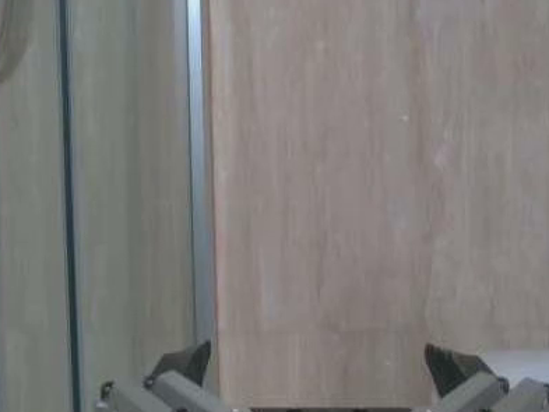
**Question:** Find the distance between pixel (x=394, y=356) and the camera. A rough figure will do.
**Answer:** Close to 0.75 metres.

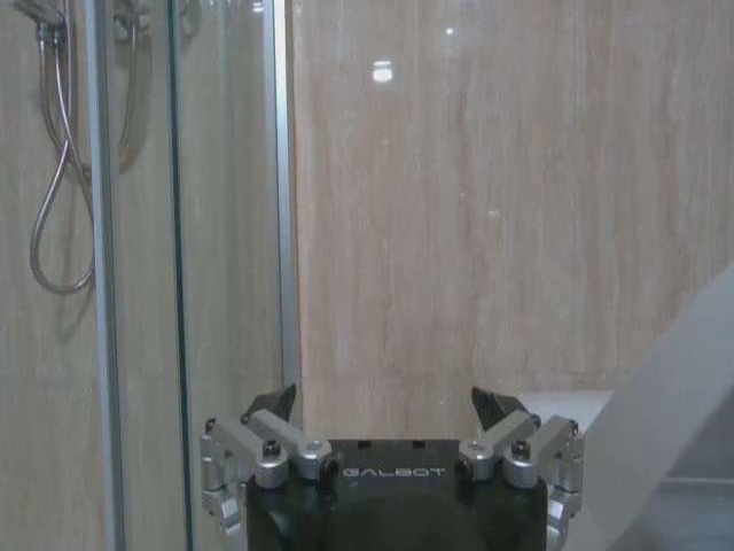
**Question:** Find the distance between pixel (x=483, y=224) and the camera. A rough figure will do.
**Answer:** Close to 0.75 metres.

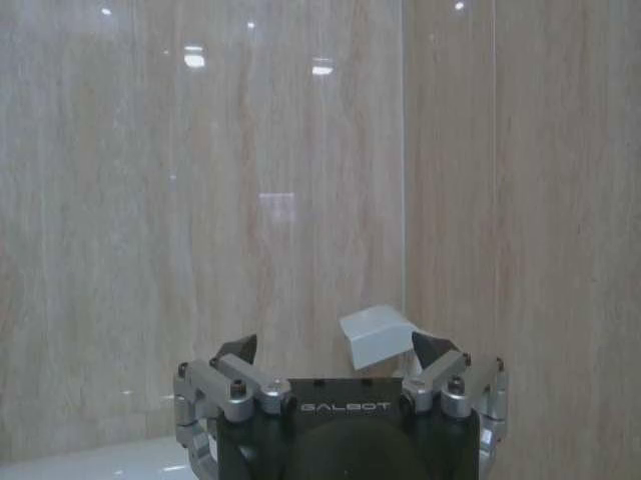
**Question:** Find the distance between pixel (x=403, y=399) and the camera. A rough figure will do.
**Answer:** Close to 0.14 metres.

